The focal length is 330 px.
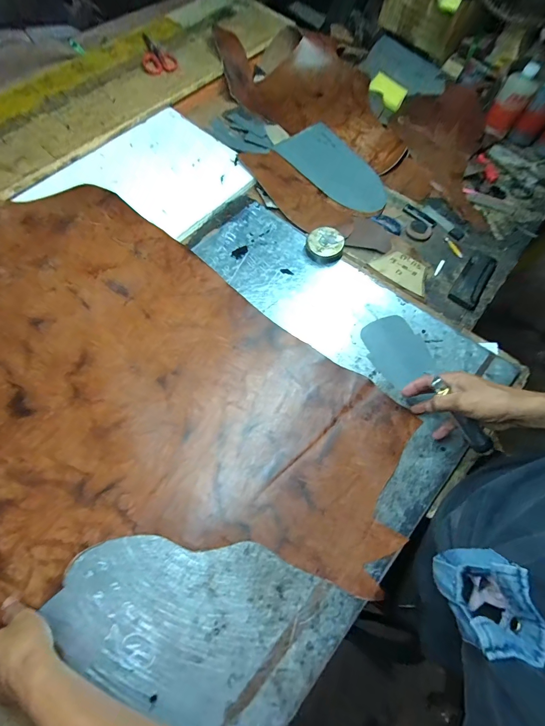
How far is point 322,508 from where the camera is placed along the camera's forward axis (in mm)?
487

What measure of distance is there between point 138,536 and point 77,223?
0.610 meters

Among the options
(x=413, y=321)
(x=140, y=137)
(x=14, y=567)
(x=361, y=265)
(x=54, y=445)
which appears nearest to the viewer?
(x=14, y=567)

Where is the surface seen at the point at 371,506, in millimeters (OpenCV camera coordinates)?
(148, 214, 489)

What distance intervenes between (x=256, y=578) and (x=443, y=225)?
798 mm

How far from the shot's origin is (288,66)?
899mm

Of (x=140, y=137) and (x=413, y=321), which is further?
(x=140, y=137)

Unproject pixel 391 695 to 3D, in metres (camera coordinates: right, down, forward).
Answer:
(0.413, 1.149, 1.133)

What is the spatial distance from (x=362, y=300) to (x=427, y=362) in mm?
165

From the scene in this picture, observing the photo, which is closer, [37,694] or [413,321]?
[37,694]

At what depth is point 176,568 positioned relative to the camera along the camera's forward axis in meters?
0.457

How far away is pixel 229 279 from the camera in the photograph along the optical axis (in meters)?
0.661

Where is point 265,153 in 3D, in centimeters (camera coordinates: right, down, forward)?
(-1.7, -52.2, 81.9)

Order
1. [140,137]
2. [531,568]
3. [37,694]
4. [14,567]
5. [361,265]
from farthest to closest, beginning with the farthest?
1. [140,137]
2. [361,265]
3. [14,567]
4. [37,694]
5. [531,568]

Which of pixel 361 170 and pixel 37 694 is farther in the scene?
pixel 361 170

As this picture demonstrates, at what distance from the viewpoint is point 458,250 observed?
71.4 cm

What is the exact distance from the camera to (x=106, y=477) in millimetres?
501

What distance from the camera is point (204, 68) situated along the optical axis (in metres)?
0.890

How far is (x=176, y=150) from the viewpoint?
766 mm

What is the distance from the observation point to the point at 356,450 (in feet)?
1.705

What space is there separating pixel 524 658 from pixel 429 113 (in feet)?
3.658

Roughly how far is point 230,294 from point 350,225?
1.046 ft

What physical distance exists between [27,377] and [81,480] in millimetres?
212
